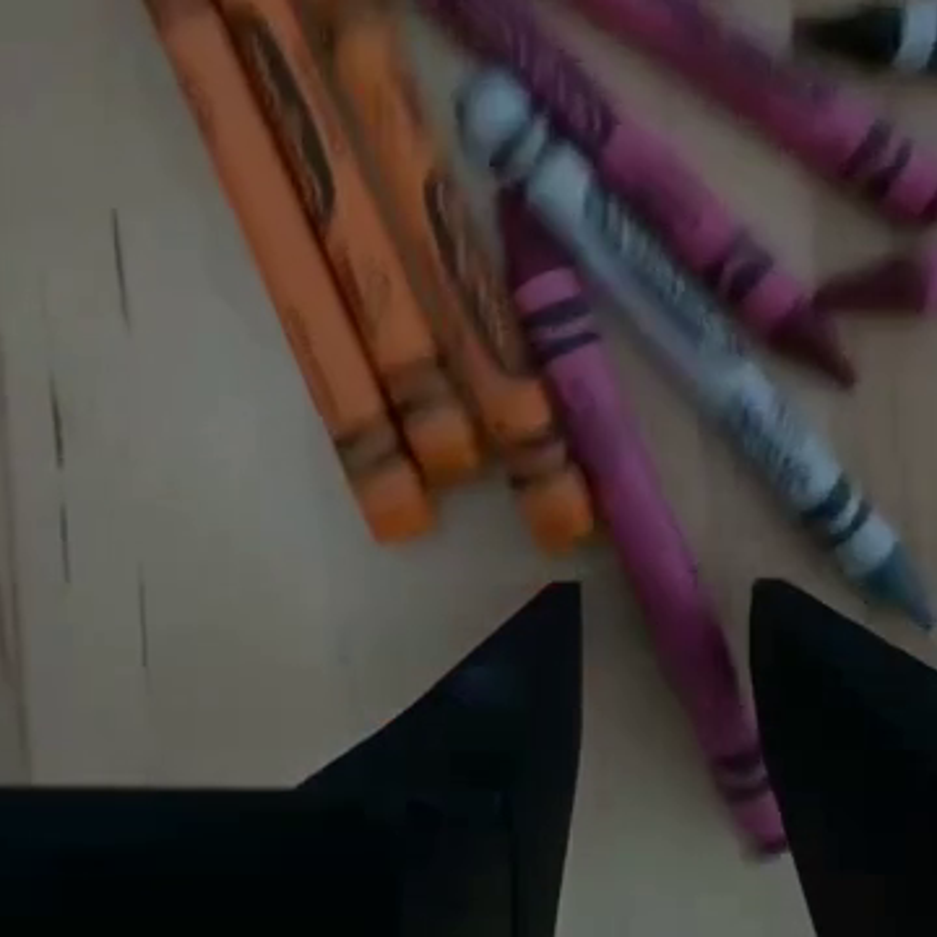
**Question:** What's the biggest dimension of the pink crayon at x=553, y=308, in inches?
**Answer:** 3.6

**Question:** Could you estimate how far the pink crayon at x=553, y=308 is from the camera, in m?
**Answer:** 0.105

